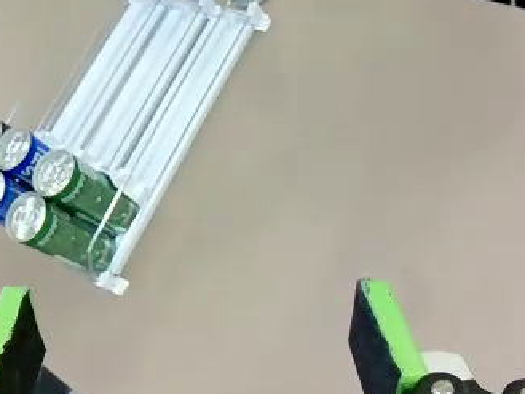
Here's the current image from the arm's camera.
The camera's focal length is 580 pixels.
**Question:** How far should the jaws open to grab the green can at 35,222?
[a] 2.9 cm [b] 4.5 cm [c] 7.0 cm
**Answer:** b

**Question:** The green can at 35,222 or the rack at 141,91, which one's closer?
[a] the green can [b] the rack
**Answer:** a

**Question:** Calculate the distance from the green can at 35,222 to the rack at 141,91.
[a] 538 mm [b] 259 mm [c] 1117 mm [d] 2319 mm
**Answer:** b

